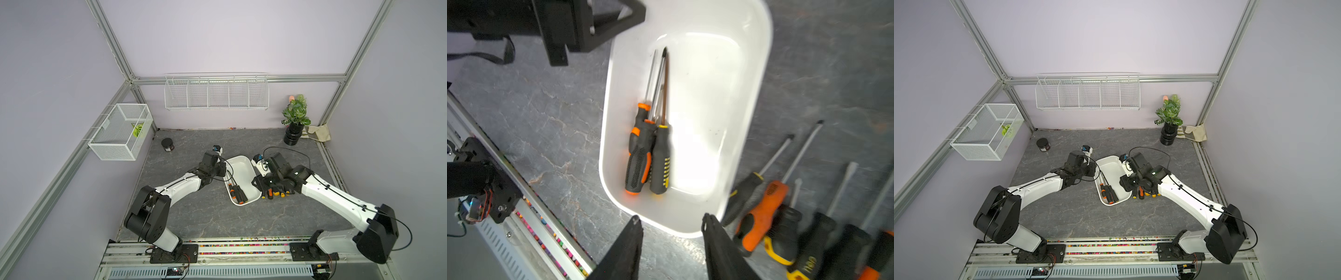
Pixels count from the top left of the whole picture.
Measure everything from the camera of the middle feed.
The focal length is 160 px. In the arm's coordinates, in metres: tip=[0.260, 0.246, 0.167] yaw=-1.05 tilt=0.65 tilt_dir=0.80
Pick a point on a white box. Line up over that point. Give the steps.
White box: at (725, 72)
Spot straight below the gripper: (691, 189)
Error right in the picture ≈ 0.048 m
Error up in the picture ≈ 0.144 m
Picture right, in the arm's axes = (cos(yaw), sin(yaw)) = (cos(-1.05), sin(-1.05)) = (0.498, -0.867)
Picture up, in the arm's axes = (-sin(yaw), cos(yaw)) = (0.867, 0.498)
Move = error right × picture right + error up × picture up = 0.048 × (0.498, -0.867) + 0.144 × (0.867, 0.498) = (0.149, 0.030) m
New position = tip + move = (0.260, 0.246) + (0.149, 0.030) = (0.409, 0.276) m
Length of the move = √(0.149² + 0.030²) = 0.152 m
Lined up to begin with (within 0.02 m)? 0.152 ≥ 0.02, so no
